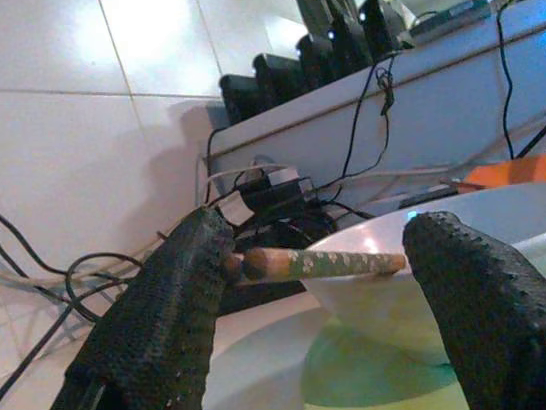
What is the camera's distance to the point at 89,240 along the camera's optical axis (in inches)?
22.22

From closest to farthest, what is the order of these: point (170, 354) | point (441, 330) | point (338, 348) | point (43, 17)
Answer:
point (170, 354), point (441, 330), point (338, 348), point (43, 17)

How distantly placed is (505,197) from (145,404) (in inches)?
10.14

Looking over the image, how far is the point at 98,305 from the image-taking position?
1.740ft

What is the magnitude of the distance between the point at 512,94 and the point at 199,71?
22.84 inches

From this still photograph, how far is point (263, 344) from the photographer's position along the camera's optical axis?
32.2 cm

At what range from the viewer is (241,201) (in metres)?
0.636

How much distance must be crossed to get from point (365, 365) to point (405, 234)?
0.142 meters

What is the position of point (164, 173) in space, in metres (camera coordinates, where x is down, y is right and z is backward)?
(-0.053, -0.185, -0.701)

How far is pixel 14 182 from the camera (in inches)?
20.01

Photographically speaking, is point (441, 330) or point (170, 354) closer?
point (170, 354)

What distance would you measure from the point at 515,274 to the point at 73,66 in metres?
0.690

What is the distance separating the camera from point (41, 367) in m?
0.457

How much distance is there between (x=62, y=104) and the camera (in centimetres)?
59.1

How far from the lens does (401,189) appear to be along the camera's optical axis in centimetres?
62.6

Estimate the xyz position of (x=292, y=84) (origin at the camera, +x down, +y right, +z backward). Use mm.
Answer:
(-228, 37, -770)

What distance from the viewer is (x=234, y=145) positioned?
0.743 m

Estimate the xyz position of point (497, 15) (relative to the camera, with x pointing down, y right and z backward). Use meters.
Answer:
(-0.246, 0.290, -0.509)

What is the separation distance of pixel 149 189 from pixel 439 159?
0.455 m

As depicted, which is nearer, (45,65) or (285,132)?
(45,65)

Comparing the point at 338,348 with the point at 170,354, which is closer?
the point at 170,354

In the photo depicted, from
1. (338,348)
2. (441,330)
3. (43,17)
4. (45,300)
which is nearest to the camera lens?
(441,330)

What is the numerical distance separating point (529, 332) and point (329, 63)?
716mm
